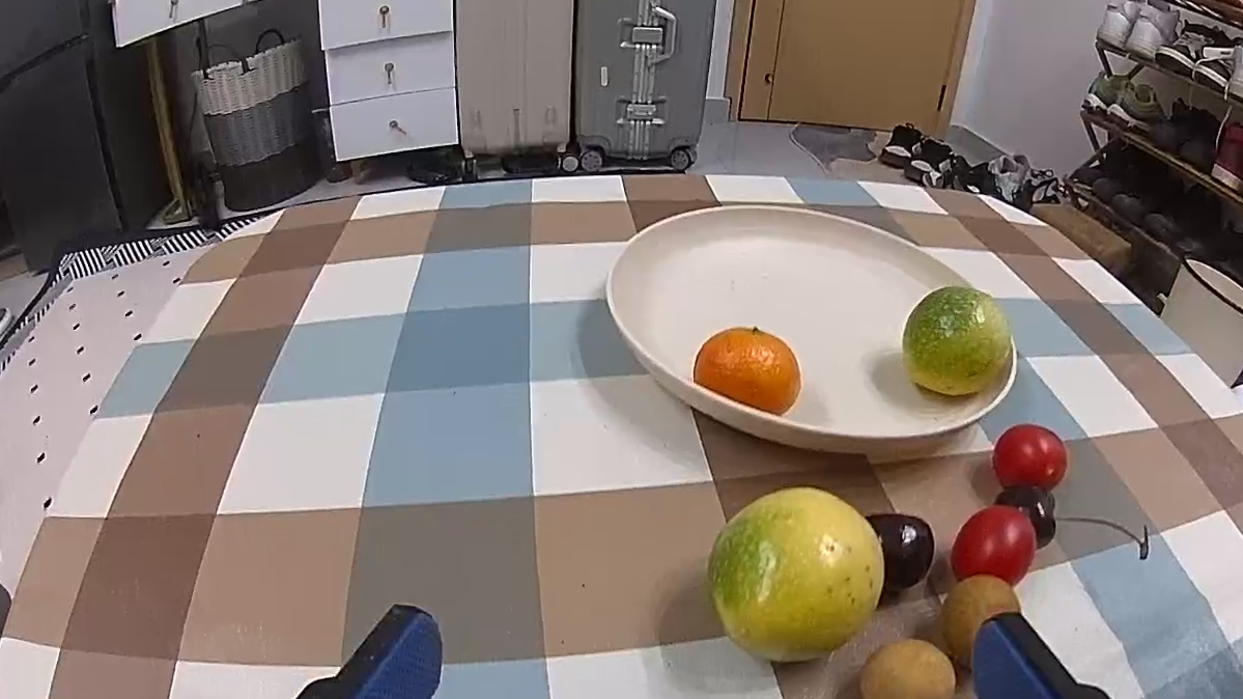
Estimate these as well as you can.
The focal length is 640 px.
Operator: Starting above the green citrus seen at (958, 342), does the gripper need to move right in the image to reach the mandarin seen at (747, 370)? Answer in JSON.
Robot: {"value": "no"}
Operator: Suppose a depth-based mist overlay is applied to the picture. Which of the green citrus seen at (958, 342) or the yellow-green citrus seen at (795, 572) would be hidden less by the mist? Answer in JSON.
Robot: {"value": "the yellow-green citrus"}
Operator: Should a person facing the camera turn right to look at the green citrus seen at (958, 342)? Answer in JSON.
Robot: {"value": "no"}
